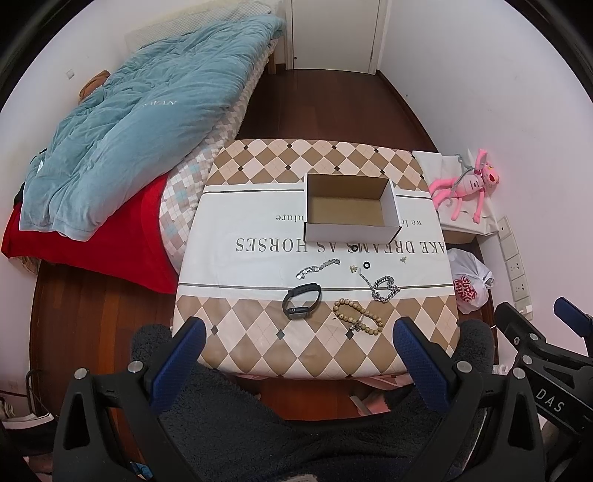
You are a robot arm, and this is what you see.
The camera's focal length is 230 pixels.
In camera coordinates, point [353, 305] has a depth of 389 mm.
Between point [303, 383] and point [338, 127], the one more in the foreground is point [303, 383].
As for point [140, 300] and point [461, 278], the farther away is point [140, 300].
